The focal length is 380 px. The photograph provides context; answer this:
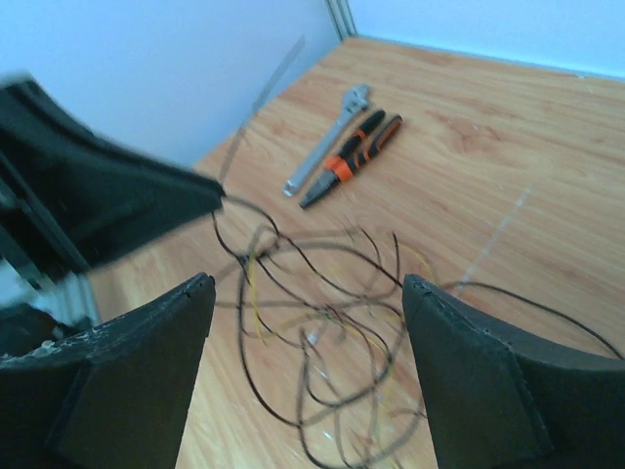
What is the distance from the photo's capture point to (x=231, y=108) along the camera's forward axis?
0.787m

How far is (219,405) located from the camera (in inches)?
16.25

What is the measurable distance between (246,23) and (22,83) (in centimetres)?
62.6

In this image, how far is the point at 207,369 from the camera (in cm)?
44.8

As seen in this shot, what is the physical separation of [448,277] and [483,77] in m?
0.342

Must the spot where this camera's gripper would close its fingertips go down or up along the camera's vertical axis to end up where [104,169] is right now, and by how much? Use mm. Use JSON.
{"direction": "up", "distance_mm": 52}

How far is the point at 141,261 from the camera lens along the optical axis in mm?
634

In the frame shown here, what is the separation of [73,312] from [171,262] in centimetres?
19.3

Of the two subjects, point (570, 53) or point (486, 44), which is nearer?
point (570, 53)

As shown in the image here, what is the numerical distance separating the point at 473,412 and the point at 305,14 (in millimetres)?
857

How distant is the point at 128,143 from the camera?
0.707 m

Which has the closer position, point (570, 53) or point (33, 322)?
point (33, 322)

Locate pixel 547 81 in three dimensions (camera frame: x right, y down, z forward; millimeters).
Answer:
(318, -201, 502)

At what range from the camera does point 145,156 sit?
0.718ft

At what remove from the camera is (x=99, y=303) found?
2.006 ft

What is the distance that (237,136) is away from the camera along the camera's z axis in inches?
29.73

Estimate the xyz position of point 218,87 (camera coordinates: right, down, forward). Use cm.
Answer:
(-18.2, -28.7, 75.3)

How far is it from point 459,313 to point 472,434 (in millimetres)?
29

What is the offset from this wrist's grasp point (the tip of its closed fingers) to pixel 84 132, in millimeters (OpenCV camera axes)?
(-118, -74, 58)

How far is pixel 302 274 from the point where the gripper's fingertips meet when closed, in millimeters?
330

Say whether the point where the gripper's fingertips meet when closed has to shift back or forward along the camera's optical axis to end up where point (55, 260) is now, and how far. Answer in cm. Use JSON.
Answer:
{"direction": "forward", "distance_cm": 5.4}

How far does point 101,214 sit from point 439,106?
1.649 feet

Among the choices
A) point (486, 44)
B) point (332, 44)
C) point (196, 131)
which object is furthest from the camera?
point (332, 44)

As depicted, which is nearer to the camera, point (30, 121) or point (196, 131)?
point (30, 121)

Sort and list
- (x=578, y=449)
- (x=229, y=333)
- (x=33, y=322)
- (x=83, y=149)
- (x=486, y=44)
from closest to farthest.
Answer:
(x=578, y=449)
(x=83, y=149)
(x=33, y=322)
(x=229, y=333)
(x=486, y=44)

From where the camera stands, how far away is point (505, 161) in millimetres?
453

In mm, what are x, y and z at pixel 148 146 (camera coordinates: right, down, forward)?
(-310, -166, 729)
